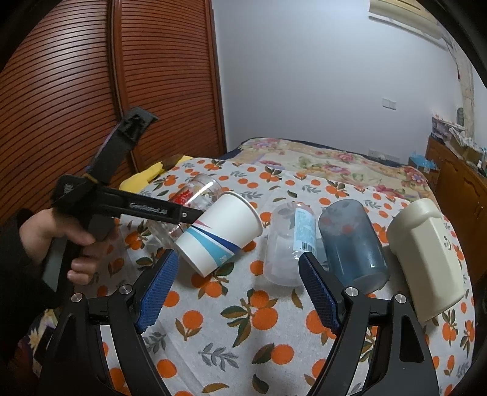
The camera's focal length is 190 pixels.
Suppose the paper cup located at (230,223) is moved to where the blue tumbler now sits. Which way does it go in the image, right or left? Right
In the camera's image, would moving the paper cup straight to the right head it toward the blue tumbler? Yes
